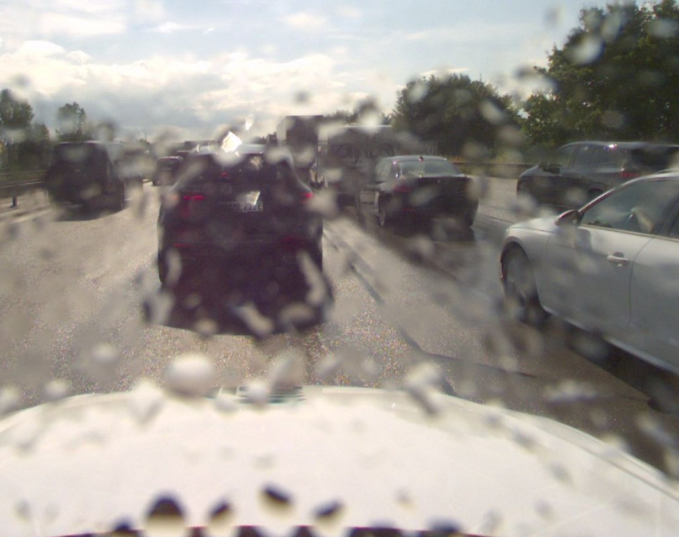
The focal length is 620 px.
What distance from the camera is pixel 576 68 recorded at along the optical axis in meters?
32.4

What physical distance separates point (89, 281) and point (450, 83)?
179 ft

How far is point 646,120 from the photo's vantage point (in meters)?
31.7

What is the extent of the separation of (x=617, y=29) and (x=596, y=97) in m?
3.94

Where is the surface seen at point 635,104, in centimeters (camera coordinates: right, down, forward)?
(1406, -803, 3175)

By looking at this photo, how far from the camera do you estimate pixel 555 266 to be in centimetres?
534

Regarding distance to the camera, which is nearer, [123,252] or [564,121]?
[123,252]

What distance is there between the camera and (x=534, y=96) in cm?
4141

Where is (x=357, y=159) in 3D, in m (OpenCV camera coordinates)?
(0.45, -3.42, 19.62)

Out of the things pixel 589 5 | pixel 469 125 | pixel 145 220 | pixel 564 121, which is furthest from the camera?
pixel 469 125

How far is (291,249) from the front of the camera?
21.2 ft

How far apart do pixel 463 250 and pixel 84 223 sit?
8.38 meters

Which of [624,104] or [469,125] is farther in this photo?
[469,125]

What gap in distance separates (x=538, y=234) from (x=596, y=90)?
30.8 metres

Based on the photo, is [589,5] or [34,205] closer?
[34,205]

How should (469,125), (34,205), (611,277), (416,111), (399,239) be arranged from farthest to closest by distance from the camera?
1. (416,111)
2. (469,125)
3. (34,205)
4. (399,239)
5. (611,277)

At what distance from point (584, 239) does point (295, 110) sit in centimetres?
3795

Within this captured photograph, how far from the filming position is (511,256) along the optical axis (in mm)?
6121

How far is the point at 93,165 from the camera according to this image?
1560 cm

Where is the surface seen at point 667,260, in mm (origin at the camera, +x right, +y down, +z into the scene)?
(1901, -84, 4100)

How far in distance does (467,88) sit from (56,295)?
170 ft

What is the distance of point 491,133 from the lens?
1989 inches

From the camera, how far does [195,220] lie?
6.35 m
